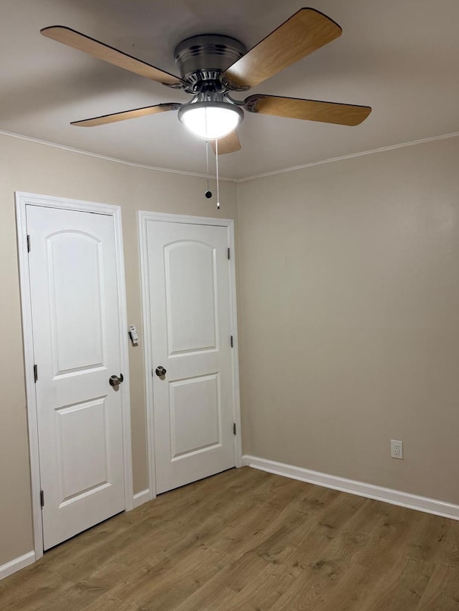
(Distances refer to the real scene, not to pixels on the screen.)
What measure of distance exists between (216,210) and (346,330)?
144 centimetres

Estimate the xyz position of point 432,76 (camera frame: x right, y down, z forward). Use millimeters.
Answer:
(887, -1003, 2087)

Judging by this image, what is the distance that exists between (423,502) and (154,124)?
9.64ft

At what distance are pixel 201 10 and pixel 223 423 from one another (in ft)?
10.2

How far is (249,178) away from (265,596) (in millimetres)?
2989

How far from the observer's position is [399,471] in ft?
10.8

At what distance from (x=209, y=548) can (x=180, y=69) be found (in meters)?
2.58

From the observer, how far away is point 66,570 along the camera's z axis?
2661 millimetres

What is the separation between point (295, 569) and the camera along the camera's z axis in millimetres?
2604

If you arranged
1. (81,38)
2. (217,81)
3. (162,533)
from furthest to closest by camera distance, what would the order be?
(162,533) → (217,81) → (81,38)

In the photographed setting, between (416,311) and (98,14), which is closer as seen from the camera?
(98,14)

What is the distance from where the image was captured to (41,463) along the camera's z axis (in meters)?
2.82

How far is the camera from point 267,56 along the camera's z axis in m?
1.45

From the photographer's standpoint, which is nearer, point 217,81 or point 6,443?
point 217,81

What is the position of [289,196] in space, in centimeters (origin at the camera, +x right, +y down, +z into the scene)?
(48, -86, 376)

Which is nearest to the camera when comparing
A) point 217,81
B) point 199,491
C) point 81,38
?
point 81,38

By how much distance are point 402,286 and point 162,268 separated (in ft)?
5.64

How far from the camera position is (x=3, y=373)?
2633 mm

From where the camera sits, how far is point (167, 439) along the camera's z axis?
360cm

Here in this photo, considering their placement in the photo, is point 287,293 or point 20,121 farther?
point 287,293

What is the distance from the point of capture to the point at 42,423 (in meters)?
2.83

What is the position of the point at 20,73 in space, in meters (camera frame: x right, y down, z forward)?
(-0.84, -0.93, 1.90)

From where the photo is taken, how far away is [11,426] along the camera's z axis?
8.76 ft
